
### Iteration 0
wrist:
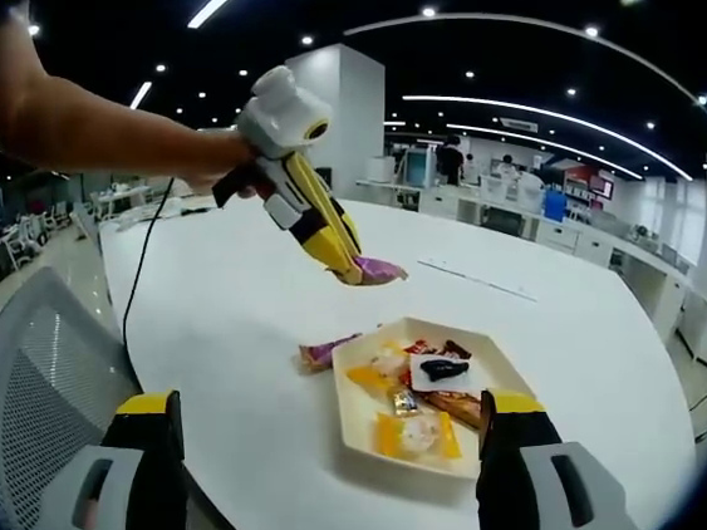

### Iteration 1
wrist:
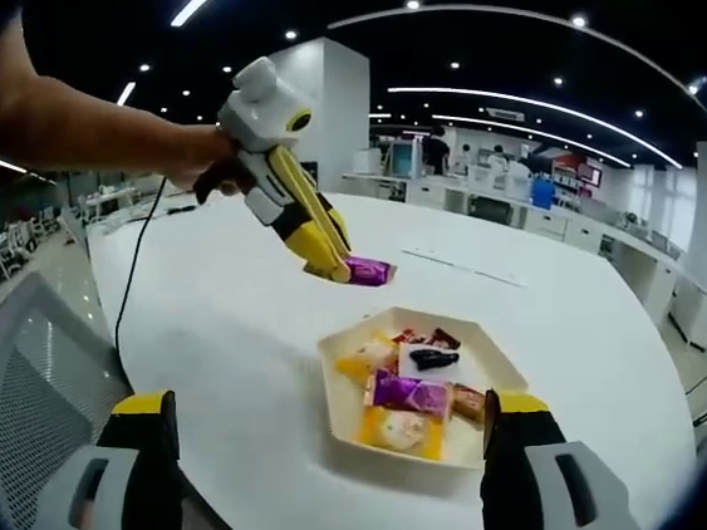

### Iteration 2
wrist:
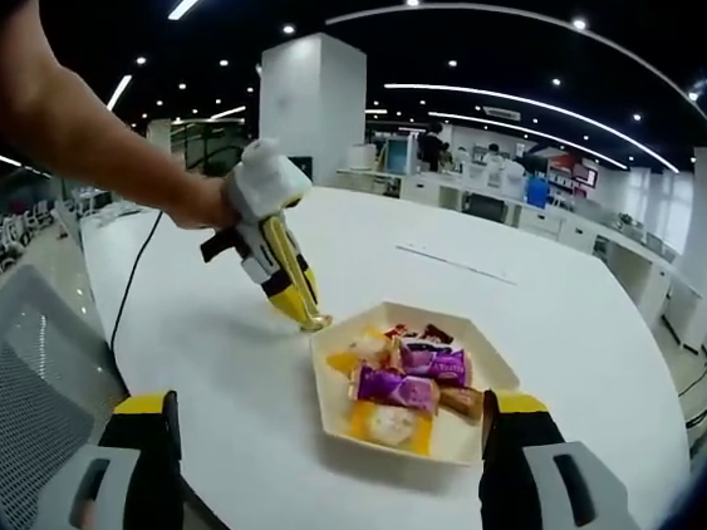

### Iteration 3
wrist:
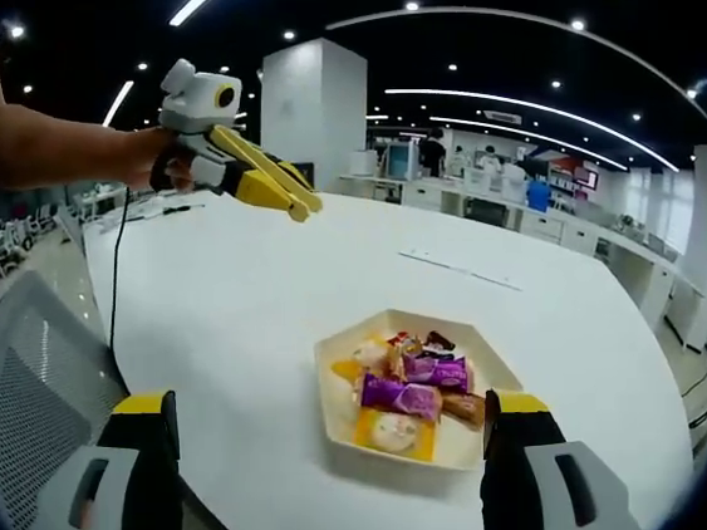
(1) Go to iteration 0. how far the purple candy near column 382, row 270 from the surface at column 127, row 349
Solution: I'd say 35.1 centimeters.
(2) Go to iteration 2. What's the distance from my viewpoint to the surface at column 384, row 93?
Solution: Estimated at 476.3 centimeters.
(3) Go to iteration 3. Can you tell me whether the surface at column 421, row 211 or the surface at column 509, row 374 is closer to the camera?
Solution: The surface at column 509, row 374 is the nearer one.
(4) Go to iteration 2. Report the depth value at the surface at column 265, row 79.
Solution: Roughly 269.6 centimeters.
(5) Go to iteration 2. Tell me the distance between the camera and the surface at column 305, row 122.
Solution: I'd estimate 265.1 centimeters.
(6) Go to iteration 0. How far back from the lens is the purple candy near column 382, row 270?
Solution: It's roughly 25.9 centimeters from the lens.
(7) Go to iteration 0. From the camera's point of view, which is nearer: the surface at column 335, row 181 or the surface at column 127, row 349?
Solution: The surface at column 127, row 349 is closer.
